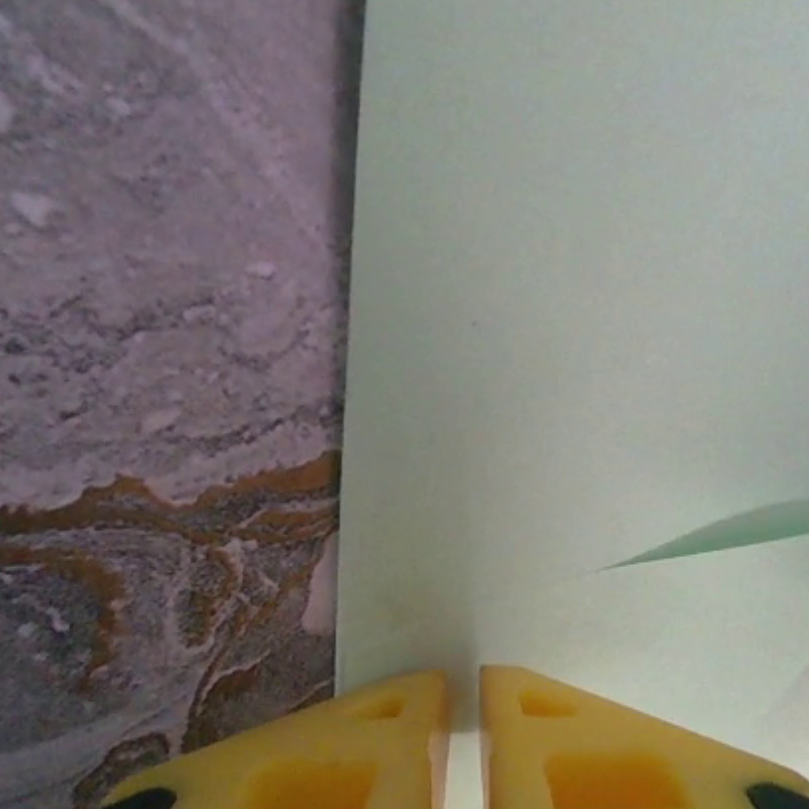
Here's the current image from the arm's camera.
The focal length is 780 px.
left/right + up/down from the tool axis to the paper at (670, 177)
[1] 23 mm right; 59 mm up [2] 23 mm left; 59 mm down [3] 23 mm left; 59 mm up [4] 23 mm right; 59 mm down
1
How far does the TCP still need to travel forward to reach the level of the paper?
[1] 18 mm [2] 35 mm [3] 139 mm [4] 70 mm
1
